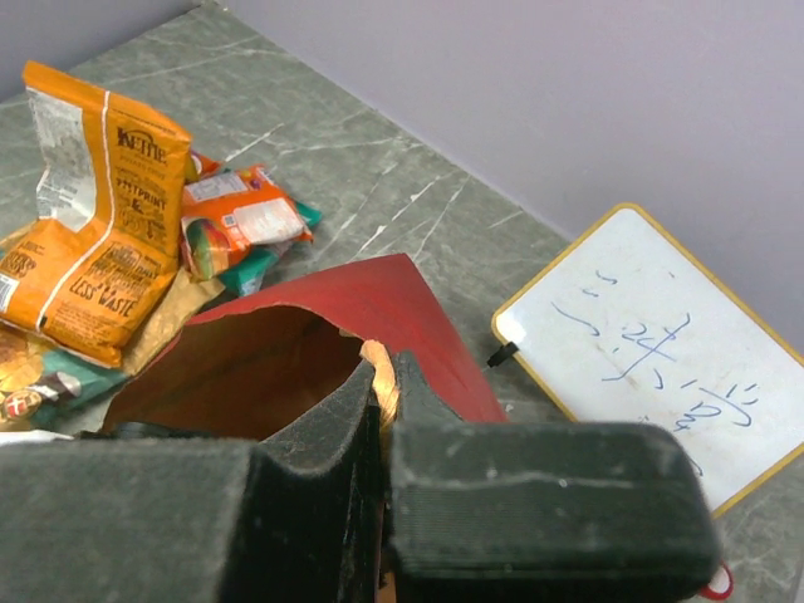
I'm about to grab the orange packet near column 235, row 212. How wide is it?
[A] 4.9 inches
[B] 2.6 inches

[A]

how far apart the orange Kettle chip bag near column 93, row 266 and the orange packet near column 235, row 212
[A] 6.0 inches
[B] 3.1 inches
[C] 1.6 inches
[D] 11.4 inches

[A]

